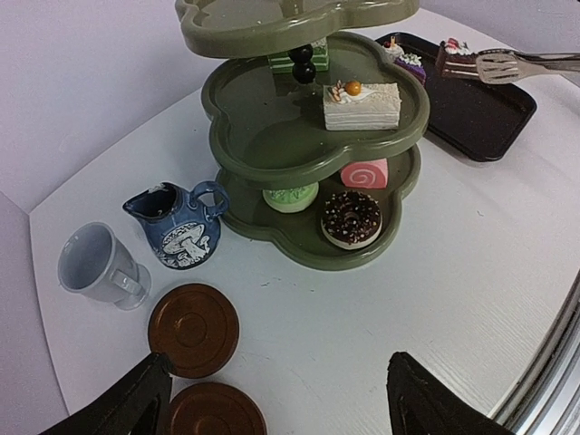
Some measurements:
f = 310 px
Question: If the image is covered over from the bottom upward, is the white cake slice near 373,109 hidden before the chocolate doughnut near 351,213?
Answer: No.

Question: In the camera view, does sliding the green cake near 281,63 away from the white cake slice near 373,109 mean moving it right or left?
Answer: Left.

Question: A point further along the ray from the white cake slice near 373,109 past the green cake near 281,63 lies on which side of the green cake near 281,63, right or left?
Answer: Left.

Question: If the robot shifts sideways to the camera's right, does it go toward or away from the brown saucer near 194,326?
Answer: Away from.

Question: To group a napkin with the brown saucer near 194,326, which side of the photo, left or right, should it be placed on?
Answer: Left.

